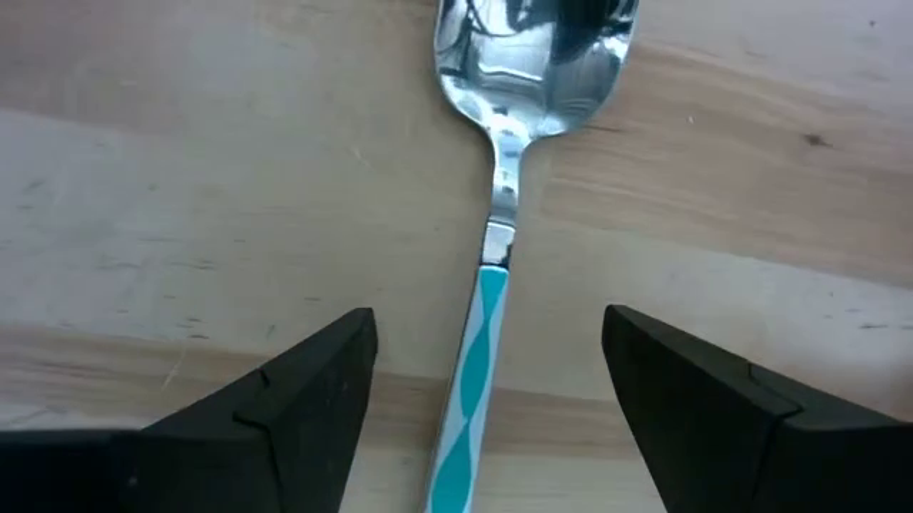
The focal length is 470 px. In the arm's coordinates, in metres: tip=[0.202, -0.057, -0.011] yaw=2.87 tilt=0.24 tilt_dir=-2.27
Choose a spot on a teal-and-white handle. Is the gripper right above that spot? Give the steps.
Teal-and-white handle: pixel (478, 372)
Where the gripper would land: (499, 334)
Offset right in the image ≈ -0.005 m
Offset up in the image ≈ -0.009 m
Image right, in the arm's axes = (cos(yaw), sin(yaw)) = (cos(2.87), sin(2.87)) = (-0.963, 0.268)
Image up, in the arm's axes = (-sin(yaw), cos(yaw)) = (-0.268, -0.963)
Move = offset right × image right + offset up × image up = -0.005 × (-0.963, 0.268) + (-0.009) × (-0.268, -0.963) = (0.007, 0.007) m
New position = tip + move = (0.202, -0.057) + (0.007, 0.007) = (0.209, -0.050) m
Distance to move = √(0.007² + 0.007²) = 0.010 m
Lined up (within 0.02 m)? 0.010 < 0.02, so yes
